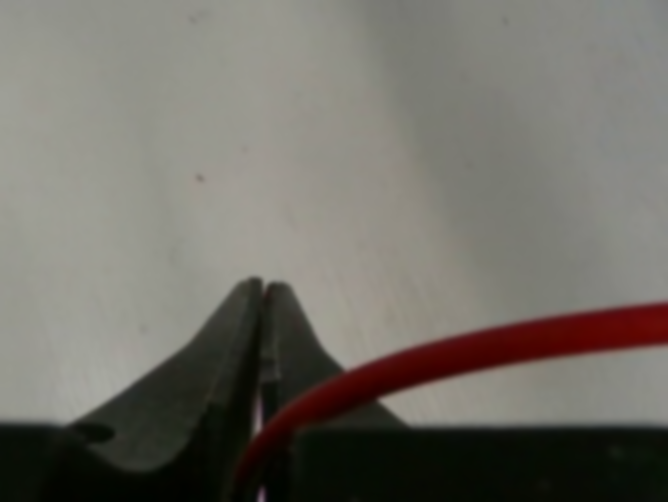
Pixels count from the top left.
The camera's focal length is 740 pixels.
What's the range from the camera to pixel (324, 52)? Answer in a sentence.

The distance from the camera to pixel (324, 52) comes out to 33 centimetres.

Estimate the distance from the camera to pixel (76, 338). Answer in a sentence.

From where the picture was taken, pixel (76, 338) is about 31 centimetres away.

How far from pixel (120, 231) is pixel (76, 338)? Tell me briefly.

distance from pixel (76, 338) to pixel (120, 231) is roughly 5 centimetres

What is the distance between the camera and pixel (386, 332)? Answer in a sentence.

In this image, the depth of pixel (386, 332) is roughly 32 centimetres.

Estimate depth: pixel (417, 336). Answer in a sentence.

In this image, the depth of pixel (417, 336) is roughly 32 centimetres.

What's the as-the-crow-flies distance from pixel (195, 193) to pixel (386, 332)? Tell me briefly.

The distance from pixel (195, 193) to pixel (386, 332) is 10 centimetres.

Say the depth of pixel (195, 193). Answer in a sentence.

From the viewpoint of this photo, pixel (195, 193) is 32 centimetres away.

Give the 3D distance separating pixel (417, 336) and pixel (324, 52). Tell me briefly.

The estimated distance from pixel (324, 52) to pixel (417, 336) is 13 centimetres.

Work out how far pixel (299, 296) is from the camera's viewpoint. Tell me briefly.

Pixel (299, 296) sits 32 centimetres from the camera.

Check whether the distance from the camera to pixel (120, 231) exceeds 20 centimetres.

yes

